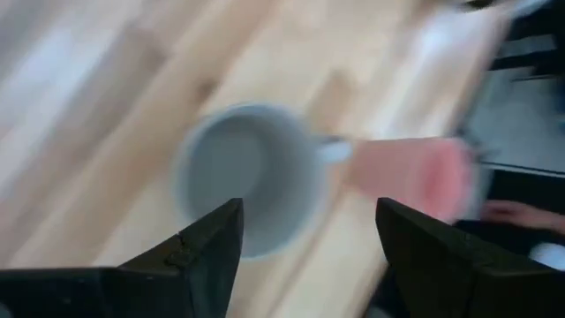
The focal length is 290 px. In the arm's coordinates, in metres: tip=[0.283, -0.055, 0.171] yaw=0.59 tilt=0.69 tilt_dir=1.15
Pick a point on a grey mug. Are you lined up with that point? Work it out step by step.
Grey mug: at (250, 177)
Spot straight below the gripper: (190, 183)
Gap right in the picture ≈ 0.053 m
Gap up in the picture ≈ 0.004 m
Picture right, in the arm's axes = (cos(yaw), sin(yaw)) = (cos(0.59), sin(0.59)) = (0.831, 0.556)
Picture up, in the arm's axes = (-sin(yaw), cos(yaw)) = (-0.556, 0.831)
Move = gap right × picture right + gap up × picture up = 0.053 × (0.831, 0.556) + 0.004 × (-0.556, 0.831) = (0.042, 0.033) m
Target = tip + move = (0.283, -0.055) + (0.042, 0.033) = (0.325, -0.022) m
Distance to move = √(0.042² + 0.033²) = 0.053 m
Lined up (within 0.02 m)? 0.053 ≥ 0.02, so no
